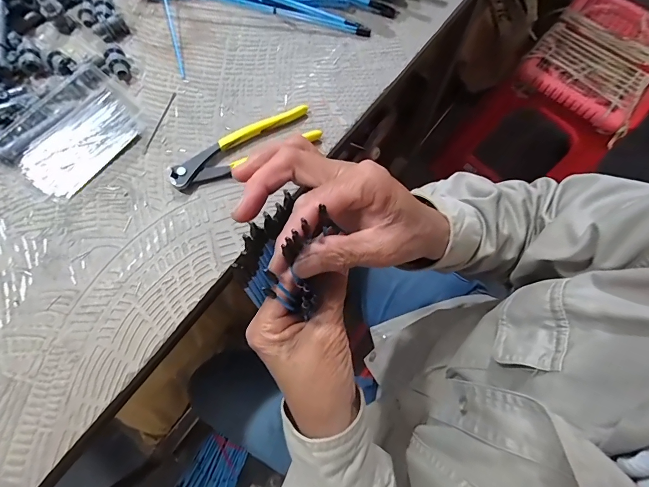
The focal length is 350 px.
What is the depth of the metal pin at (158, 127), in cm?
40.5
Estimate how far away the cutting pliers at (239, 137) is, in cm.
38.6
